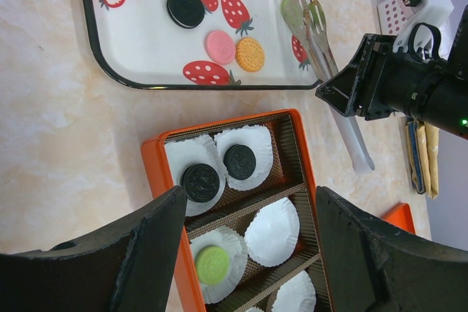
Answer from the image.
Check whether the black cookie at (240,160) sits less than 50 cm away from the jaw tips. yes
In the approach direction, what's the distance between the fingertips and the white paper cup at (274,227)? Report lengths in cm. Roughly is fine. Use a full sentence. Along the tool axis, the white paper cup at (274,227) sits beyond the tool tip by 10 cm.
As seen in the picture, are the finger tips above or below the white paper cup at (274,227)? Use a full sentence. The finger tips appear above the white paper cup at (274,227) in the picture.
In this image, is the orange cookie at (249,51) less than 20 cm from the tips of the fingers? no
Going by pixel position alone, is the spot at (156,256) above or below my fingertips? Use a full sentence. The spot at (156,256) appears below the fingertips in the picture.
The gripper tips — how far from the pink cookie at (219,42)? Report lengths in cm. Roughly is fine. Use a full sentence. The Euclidean distance from the gripper fingertips to the pink cookie at (219,42) is 28 cm.
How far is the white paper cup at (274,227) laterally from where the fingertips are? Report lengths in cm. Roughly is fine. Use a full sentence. I need to move sideways to line up with the white paper cup at (274,227), and the move is 4 cm to the right.
